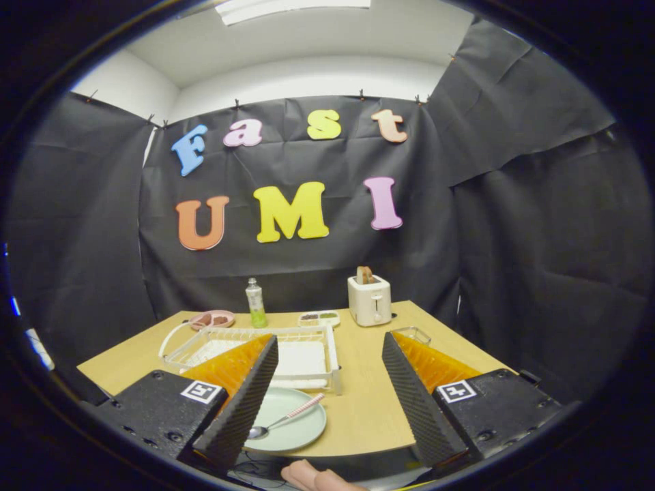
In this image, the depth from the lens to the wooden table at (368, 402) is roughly 302 millimeters.
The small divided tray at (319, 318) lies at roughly 816 millimeters from the camera.
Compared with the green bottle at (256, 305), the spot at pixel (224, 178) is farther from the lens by 248 millimeters.
